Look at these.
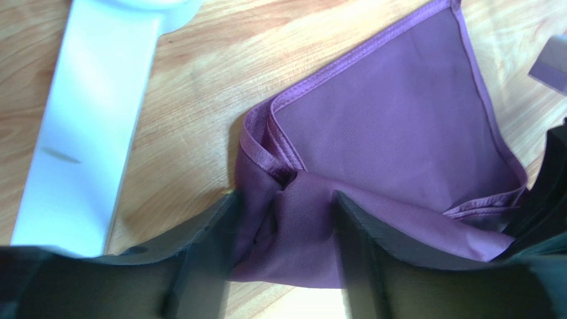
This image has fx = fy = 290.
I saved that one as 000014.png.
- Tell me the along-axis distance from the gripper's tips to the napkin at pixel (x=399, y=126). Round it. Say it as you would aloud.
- Seven centimetres.
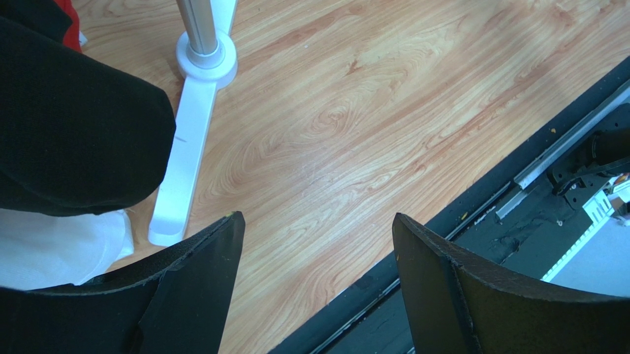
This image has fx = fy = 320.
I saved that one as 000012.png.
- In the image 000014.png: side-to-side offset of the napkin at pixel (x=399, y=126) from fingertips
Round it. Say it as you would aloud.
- Right by eight centimetres.
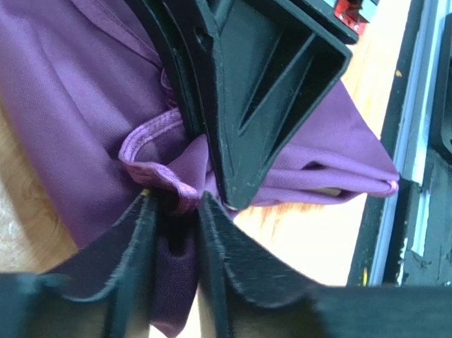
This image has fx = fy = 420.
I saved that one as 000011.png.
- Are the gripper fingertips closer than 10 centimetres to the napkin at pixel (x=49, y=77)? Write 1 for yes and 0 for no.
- 1
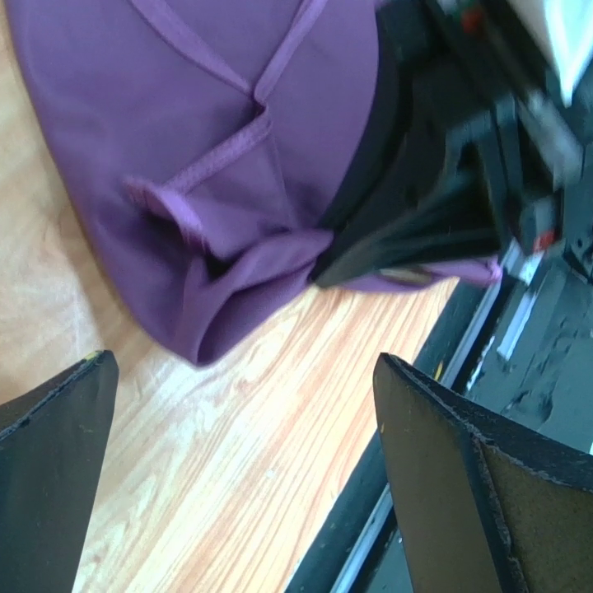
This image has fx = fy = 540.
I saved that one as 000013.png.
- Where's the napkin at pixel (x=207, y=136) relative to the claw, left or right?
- Left.
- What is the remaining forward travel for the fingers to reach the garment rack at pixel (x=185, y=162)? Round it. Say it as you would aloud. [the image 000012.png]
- Twelve centimetres.
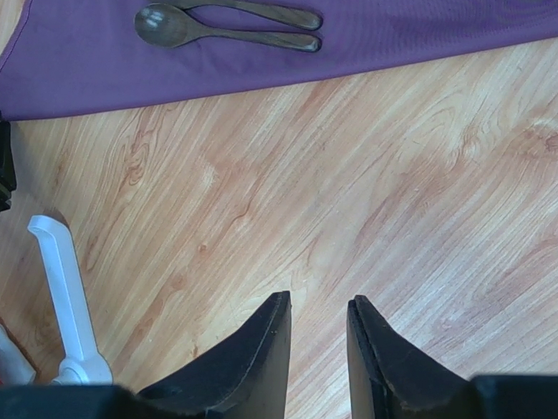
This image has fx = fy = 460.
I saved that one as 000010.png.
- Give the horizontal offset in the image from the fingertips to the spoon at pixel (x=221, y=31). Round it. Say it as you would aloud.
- Left by seven centimetres.
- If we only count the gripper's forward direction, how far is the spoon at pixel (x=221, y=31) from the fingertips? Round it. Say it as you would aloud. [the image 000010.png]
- Twenty-seven centimetres.
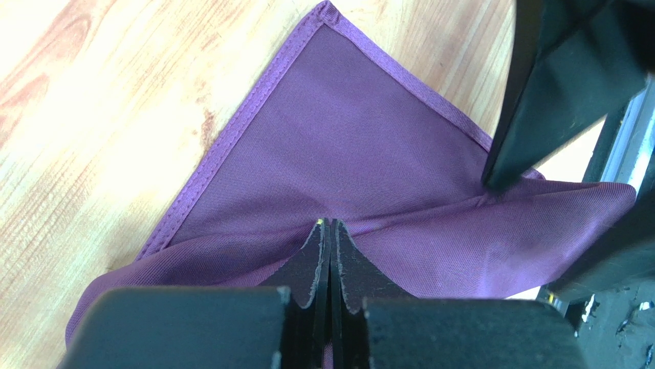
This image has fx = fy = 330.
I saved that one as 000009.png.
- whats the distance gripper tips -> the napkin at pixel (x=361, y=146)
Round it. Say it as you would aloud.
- Four centimetres.
